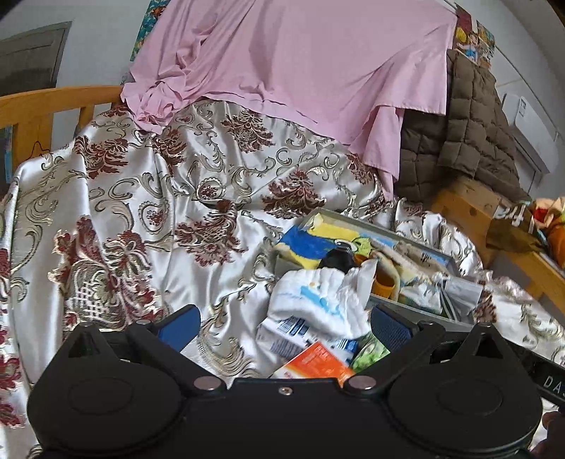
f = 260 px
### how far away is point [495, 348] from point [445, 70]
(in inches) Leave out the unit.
40.7

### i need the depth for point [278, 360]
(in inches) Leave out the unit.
11.0

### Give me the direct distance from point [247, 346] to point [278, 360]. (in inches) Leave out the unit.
1.6

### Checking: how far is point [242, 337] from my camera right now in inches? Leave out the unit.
11.2

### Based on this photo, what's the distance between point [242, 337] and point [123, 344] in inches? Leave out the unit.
8.4

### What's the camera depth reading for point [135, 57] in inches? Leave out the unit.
30.5

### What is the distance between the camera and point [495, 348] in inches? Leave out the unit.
2.7

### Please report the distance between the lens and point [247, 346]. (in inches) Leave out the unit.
10.9

